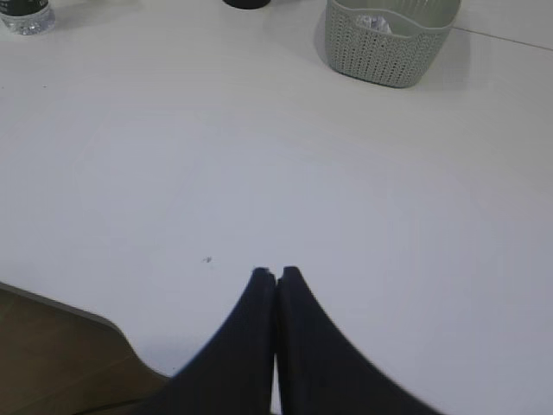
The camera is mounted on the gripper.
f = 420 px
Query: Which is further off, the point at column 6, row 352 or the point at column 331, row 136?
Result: the point at column 331, row 136
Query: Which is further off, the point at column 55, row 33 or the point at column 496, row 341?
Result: the point at column 55, row 33
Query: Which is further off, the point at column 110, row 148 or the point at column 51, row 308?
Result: the point at column 110, row 148
